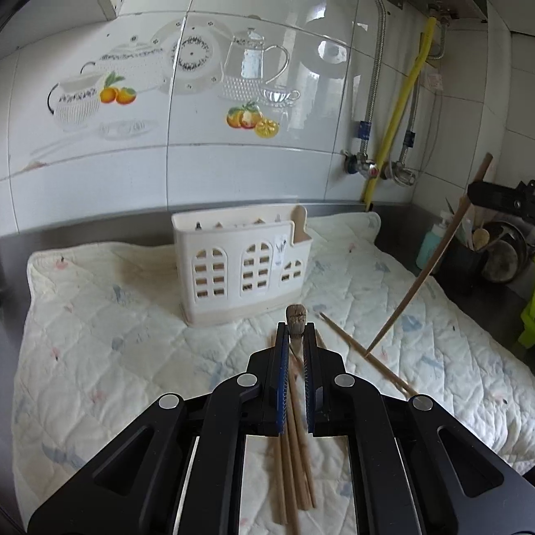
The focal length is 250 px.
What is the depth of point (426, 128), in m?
0.585
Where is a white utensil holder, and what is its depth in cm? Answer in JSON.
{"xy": [243, 261], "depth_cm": 31.1}
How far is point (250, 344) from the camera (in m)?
0.316
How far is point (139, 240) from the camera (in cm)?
37.5
